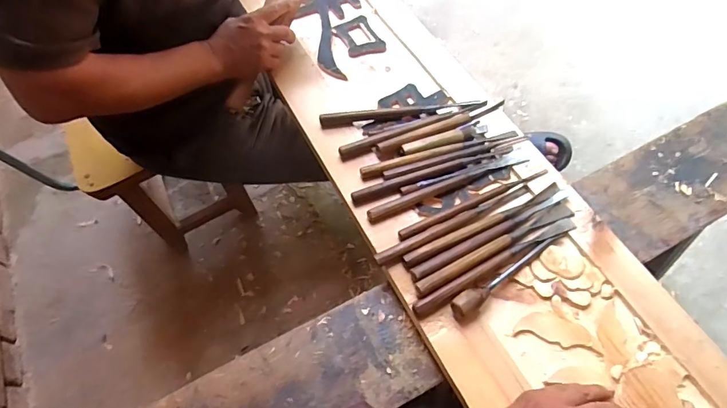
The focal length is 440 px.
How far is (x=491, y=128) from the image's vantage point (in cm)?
70.9

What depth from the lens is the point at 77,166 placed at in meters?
0.96

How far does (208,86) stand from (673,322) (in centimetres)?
75.0

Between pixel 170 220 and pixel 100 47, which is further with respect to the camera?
pixel 170 220

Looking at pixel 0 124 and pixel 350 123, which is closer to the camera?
pixel 350 123

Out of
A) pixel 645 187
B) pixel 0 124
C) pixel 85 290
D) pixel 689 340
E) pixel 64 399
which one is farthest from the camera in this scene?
pixel 0 124

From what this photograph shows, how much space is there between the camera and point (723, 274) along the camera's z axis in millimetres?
1125

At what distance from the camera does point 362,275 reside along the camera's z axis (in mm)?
1202

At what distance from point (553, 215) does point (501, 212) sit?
2.89 inches

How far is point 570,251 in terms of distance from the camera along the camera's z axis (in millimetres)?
601

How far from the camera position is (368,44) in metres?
0.82

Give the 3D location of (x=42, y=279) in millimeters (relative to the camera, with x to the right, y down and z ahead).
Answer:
(-916, 216, 1266)

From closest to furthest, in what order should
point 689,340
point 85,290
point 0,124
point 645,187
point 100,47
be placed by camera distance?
1. point 689,340
2. point 100,47
3. point 645,187
4. point 85,290
5. point 0,124

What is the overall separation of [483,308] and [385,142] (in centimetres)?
28.3

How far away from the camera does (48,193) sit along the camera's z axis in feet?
4.69

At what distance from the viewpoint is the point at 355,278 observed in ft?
3.95

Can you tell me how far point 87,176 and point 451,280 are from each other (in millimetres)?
799

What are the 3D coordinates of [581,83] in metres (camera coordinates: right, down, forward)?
(0.799, -0.444, 1.631)

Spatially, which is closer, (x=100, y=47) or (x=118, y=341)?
(x=100, y=47)

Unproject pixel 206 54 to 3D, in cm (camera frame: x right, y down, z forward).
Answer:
(-24.7, -23.5, 69.7)

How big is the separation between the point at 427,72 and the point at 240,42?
32.1 cm

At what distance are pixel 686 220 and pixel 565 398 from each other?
0.37 meters

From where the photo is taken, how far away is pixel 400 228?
2.016ft
